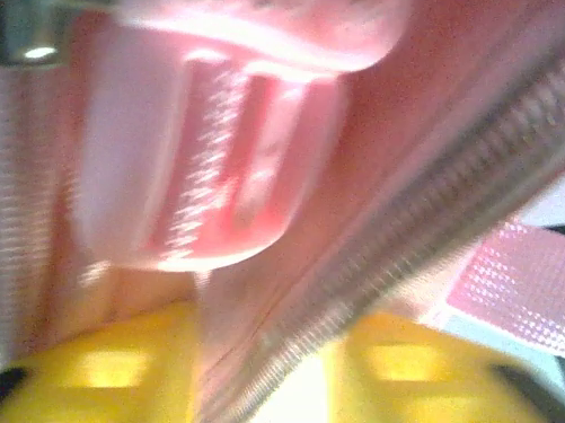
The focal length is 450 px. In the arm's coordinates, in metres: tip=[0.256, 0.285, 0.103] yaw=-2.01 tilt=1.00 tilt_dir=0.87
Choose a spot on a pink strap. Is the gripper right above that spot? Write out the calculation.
Pink strap: pixel (532, 282)
Spot straight below the gripper: (257, 321)
Offset right in the picture ≈ 0.019 m
Offset up in the picture ≈ -0.009 m (as if seen from straight overhead; perspective puts the point's pixel above the landing spot)
Picture right, in the arm's axes = (cos(yaw), sin(yaw)) = (cos(-2.01), sin(-2.01)) = (-0.425, -0.905)
Picture up, in the arm's axes = (-sin(yaw), cos(yaw)) = (0.905, -0.425)
Move = offset right * picture right + offset up * picture up = 0.019 * (-0.425, -0.905) + (-0.009) * (0.905, -0.425) = (-0.016, -0.013) m
Target = tip + move = (0.256, 0.285) + (-0.016, -0.013) = (0.240, 0.272) m
Distance to move = sqrt((-0.016)^2 + (-0.013)^2) = 0.021 m
Lined up (within 0.02 m)? 0.021 >= 0.02, so no
